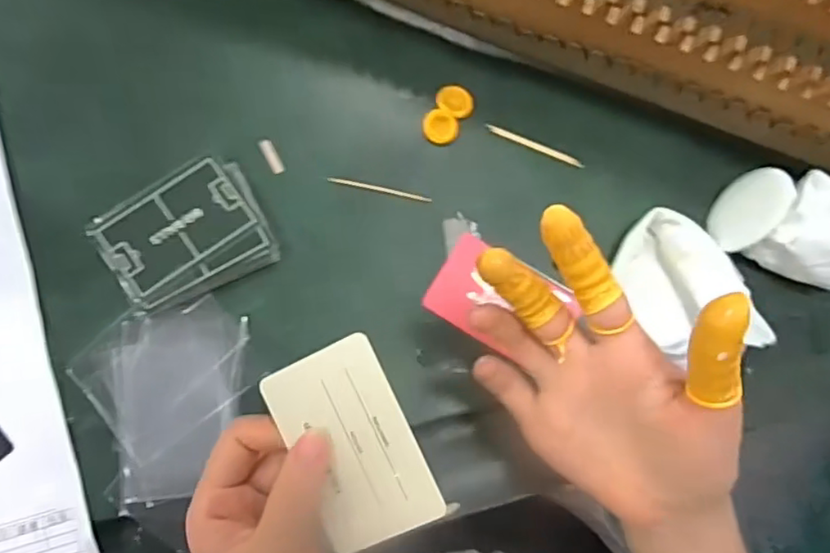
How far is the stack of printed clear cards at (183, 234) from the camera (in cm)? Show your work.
Edges: (110, 272), (256, 200)
Actual size ≈ 9.7 cm
Apparent size = √((256 − 110)² + (272 − 200)²) = 163 px
Focal length ≈ 610 px
Distance from the camera = focal length × actual size ÷ apparent size = 610 × 9.7 ÷ 163 = 36.3 cm
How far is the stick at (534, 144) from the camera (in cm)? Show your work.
Edges: (485, 126), (583, 166)
Actual size ≈ 6.7 cm
Apparent size = √((583 − 485)² + (166 − 126)²) = 106 px
Distance from the camera = focal length × actual size ÷ apparent size = 610 × 6.7 ÷ 106 = 38.6 cm
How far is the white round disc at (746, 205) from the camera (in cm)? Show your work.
Edges: (716, 242), (786, 172)
Actual size ≈ 5.9 cm
Apparent size = √((786 − 716)² + (242 − 172)²) = 99 px
Distance from the camera = focal length × actual size ÷ apparent size = 610 × 5.9 ÷ 99 = 36.4 cm
